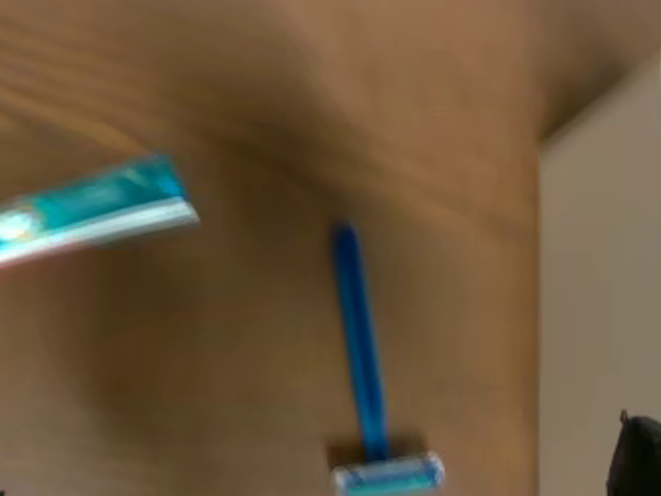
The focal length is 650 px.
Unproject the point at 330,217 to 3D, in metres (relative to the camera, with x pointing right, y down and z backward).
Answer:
(-0.001, -0.014, -0.299)

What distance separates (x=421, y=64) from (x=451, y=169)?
0.061m

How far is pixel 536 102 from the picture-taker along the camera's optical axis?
1.155ft

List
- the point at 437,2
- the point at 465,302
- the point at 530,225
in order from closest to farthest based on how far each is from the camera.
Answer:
the point at 465,302, the point at 530,225, the point at 437,2

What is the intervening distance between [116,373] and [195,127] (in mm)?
116

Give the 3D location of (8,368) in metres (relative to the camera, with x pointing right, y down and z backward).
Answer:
(-0.125, 0.047, -0.244)

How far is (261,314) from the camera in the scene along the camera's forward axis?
10.90 inches

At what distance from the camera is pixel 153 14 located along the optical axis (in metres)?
0.309

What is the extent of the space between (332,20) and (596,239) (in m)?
0.170

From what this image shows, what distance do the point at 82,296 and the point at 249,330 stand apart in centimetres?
7.0

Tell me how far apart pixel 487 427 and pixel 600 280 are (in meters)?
0.080

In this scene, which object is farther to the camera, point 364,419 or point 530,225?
point 530,225

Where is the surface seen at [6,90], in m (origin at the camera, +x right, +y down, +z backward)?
(-0.145, -0.071, -0.278)

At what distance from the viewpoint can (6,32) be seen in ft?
0.939

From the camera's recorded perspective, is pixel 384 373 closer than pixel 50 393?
No

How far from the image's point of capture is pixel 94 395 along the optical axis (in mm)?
250

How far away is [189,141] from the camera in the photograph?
293 millimetres

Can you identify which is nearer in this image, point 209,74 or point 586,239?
point 586,239

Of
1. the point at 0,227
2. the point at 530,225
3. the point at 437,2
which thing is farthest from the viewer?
the point at 437,2

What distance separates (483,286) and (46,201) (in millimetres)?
198

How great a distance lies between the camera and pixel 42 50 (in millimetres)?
288

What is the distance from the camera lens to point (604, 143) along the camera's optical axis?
0.931 feet

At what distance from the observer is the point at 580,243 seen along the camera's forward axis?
0.286m
